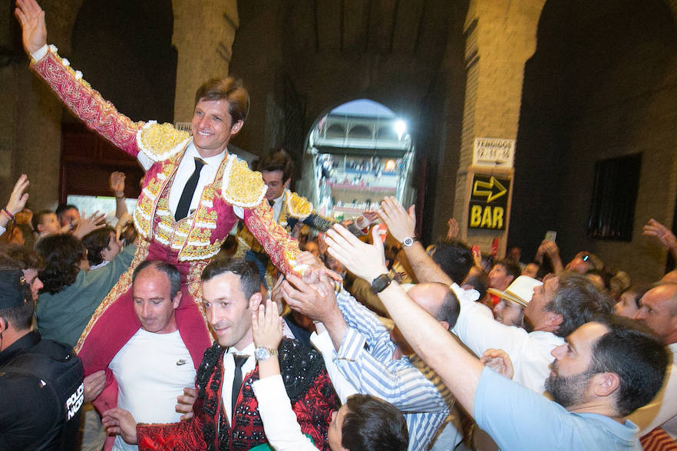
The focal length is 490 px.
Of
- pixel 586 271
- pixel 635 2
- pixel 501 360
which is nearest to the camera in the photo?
pixel 501 360

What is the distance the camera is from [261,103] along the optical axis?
10.3m

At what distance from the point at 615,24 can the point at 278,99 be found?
6.94m

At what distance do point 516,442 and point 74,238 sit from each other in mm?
2733

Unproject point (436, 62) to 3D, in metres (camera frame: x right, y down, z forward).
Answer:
(2.55, -4.36, 13.96)

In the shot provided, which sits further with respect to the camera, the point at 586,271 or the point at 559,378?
the point at 586,271

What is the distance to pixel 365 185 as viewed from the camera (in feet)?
105

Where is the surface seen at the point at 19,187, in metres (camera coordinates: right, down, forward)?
(-2.09, -0.25, 3.03)

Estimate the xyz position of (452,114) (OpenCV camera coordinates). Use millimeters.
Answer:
(2380, -2347, 11055)

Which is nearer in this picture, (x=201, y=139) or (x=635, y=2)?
(x=201, y=139)

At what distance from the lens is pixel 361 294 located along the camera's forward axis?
3607 millimetres

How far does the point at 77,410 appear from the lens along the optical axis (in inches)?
75.6

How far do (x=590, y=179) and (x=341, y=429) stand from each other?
11119mm

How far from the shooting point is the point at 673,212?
761 centimetres

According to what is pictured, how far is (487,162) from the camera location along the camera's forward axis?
6872mm

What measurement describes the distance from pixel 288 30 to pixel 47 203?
7396 mm

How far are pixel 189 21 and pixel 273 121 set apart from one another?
3.99m

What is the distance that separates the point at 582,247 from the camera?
11314 millimetres

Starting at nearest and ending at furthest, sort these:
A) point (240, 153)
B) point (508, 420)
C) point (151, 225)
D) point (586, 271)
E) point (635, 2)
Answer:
point (508, 420) < point (151, 225) < point (586, 271) < point (240, 153) < point (635, 2)

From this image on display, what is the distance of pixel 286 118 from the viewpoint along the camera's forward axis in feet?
40.4

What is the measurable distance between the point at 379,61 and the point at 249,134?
22.4 ft

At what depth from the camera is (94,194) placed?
8.66 meters
